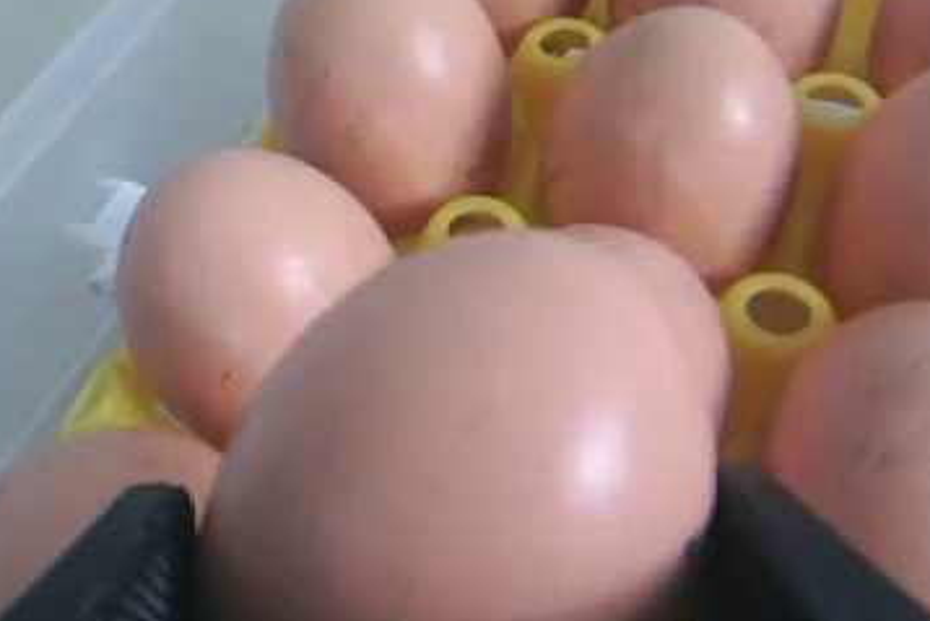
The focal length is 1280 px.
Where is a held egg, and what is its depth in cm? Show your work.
Pixel: (455, 510)
Opposite edges: (221, 470), (680, 596)
Size in the image = sqrt((680 - 221)^2 + (596 - 470)^2) = 476 px
Physical size ≈ 3.9 cm
Depth = focal length * physical size / size in the image = 1280 * 3.9 / 476 = 10.5 cm
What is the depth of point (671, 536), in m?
0.10
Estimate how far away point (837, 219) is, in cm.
19.8
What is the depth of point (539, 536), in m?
0.10
